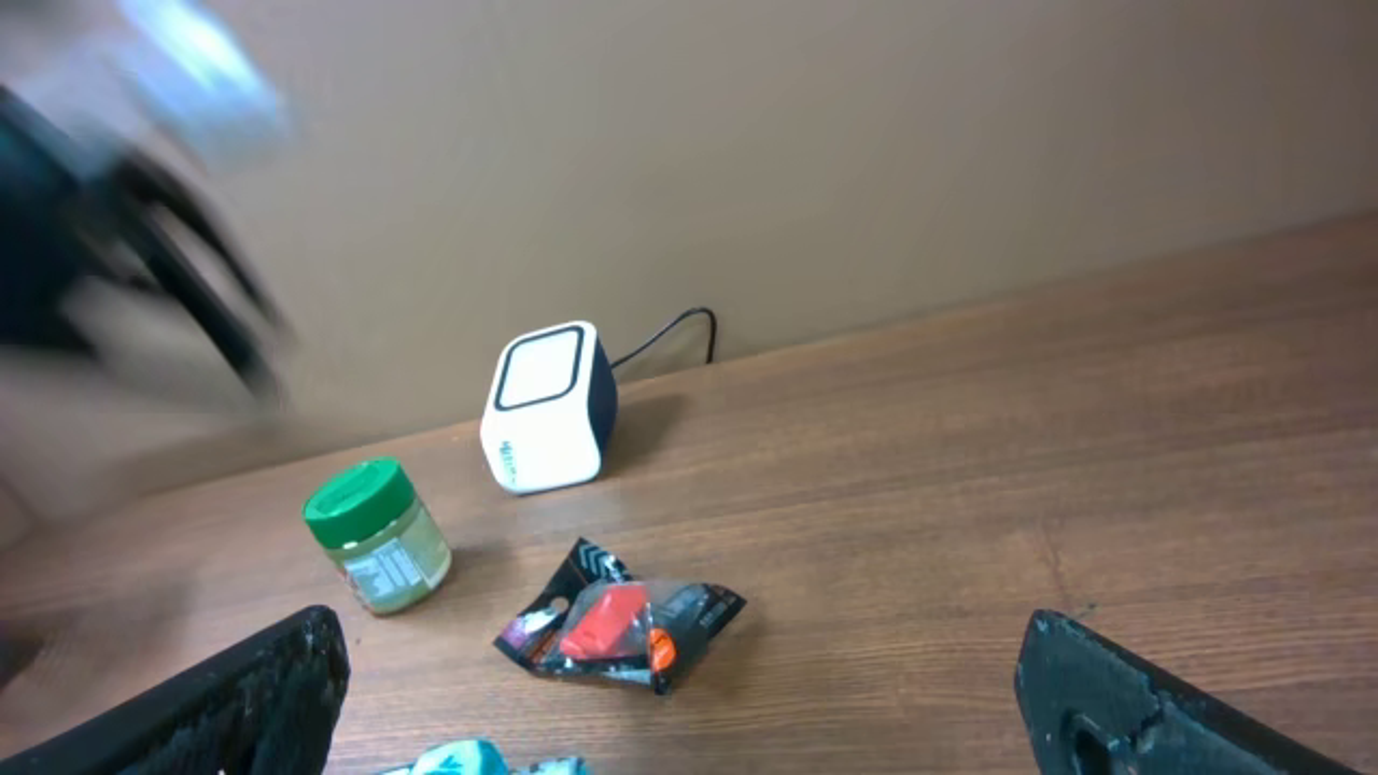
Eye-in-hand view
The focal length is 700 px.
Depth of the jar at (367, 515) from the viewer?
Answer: 42.6 cm or so.
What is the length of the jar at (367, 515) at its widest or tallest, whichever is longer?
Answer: It measures roughly 9.6 cm.
